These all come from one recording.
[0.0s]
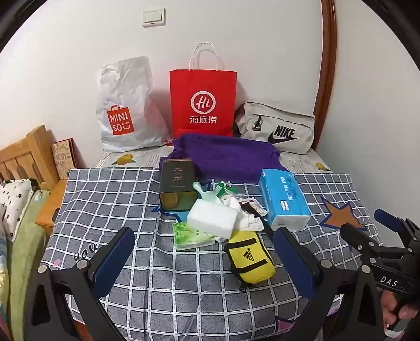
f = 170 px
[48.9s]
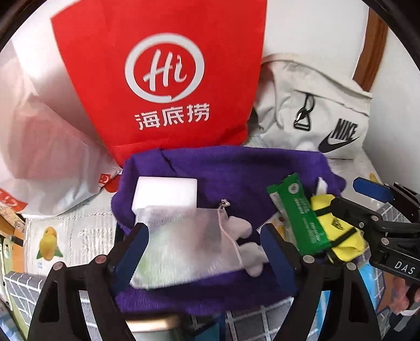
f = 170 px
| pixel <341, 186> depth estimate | 21.4 centimetres |
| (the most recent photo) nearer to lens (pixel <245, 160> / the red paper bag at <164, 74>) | The red paper bag at <164, 74> |
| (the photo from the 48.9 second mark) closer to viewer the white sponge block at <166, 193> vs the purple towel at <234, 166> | The white sponge block |
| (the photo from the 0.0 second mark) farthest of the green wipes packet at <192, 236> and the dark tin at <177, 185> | The dark tin |
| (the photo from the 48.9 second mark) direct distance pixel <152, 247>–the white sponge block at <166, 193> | 7.5 centimetres |
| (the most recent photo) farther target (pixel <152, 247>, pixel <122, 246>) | Pixel <152, 247> |
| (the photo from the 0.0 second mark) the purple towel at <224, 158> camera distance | 53.9 centimetres |
